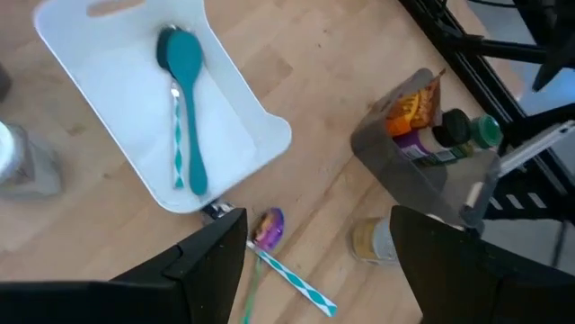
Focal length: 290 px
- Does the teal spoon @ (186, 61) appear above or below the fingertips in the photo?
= above
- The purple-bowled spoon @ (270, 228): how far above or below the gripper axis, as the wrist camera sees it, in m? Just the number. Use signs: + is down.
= 0.119
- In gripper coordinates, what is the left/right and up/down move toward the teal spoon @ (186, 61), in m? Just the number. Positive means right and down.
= [-0.125, -0.053]
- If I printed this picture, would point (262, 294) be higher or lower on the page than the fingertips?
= lower
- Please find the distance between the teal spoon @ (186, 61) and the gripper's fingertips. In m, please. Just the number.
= 0.276
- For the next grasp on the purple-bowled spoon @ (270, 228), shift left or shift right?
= left
